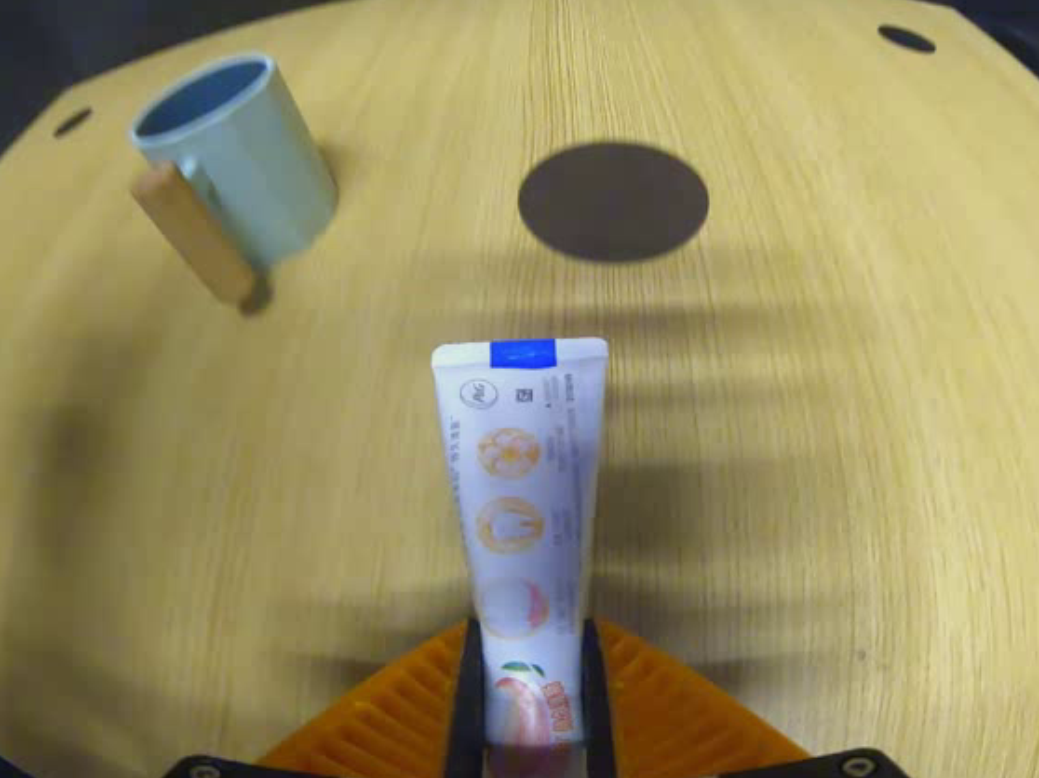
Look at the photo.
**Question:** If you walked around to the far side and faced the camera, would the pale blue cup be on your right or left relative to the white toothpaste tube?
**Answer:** right

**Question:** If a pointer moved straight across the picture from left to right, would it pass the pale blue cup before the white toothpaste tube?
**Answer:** yes

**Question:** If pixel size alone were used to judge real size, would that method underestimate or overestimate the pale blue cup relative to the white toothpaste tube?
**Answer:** underestimate

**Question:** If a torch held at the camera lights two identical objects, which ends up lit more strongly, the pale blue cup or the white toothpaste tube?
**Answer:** the white toothpaste tube

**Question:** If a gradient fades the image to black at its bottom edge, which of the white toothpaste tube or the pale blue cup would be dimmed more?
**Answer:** the white toothpaste tube

